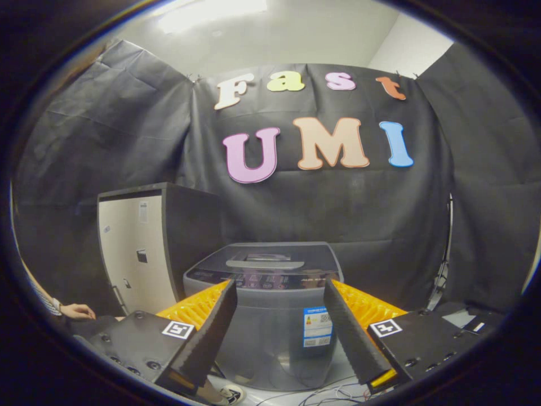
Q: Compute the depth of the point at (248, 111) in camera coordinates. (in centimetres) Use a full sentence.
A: Measured from the camera, the point at (248, 111) is 79.1 cm away.
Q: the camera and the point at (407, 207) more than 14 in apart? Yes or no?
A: yes
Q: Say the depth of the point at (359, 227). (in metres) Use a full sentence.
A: Measured from the camera, the point at (359, 227) is 0.668 m away.
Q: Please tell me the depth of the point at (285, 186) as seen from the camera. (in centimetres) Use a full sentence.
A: The z-distance from the camera to the point at (285, 186) is 72.7 cm.
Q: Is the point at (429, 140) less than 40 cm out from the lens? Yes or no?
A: no
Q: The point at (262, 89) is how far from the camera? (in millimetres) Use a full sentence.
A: The distance from the camera to the point at (262, 89) is 799 mm.
